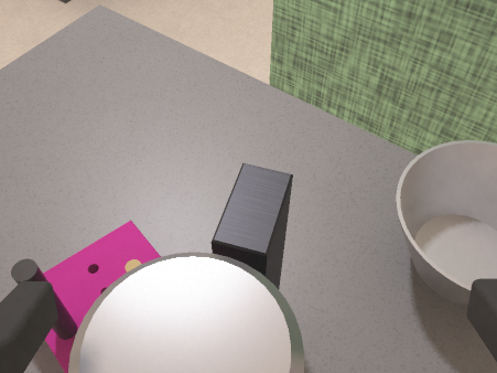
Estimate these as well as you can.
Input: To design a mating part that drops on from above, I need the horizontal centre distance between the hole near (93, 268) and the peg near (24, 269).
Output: 3 centimeters
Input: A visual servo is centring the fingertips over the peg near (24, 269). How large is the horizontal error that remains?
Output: 9 centimeters
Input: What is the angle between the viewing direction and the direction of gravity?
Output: 38°
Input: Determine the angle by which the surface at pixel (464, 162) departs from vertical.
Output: 22°
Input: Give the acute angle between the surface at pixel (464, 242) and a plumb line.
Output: 90°
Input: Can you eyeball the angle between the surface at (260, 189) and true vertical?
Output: 90°
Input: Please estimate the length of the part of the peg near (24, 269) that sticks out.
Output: 6 centimeters
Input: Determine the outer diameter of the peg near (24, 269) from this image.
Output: 1 centimeter
